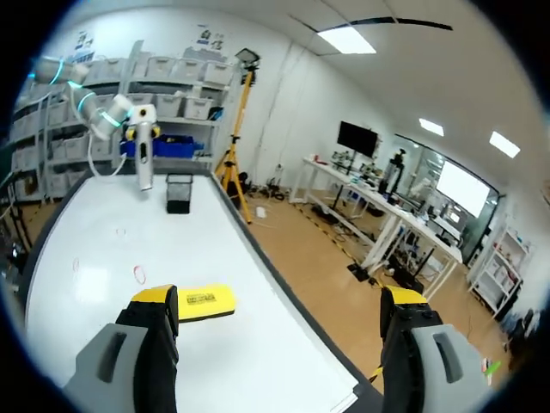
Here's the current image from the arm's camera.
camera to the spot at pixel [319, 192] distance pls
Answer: Estimated at 3.768 m.
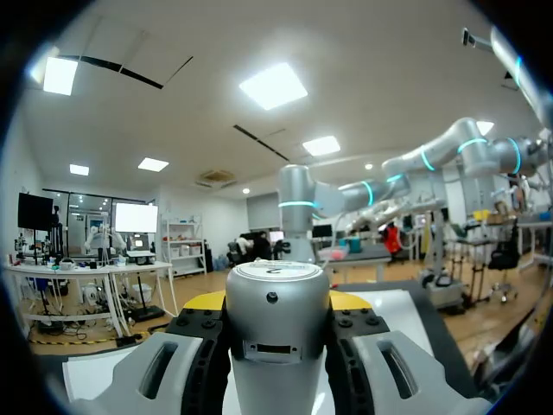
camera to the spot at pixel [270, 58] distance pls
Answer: Estimated at 1.322 m.
